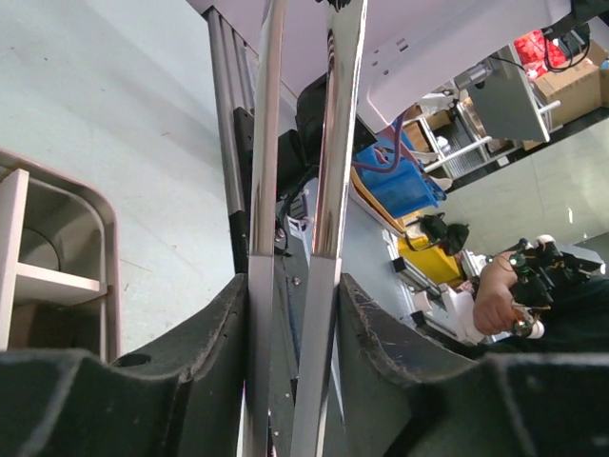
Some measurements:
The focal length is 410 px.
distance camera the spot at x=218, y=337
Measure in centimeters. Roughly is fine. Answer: About 9 centimeters from the camera.
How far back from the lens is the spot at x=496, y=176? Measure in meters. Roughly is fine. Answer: 4.47 meters from the camera.
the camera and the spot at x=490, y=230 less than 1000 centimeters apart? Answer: Yes
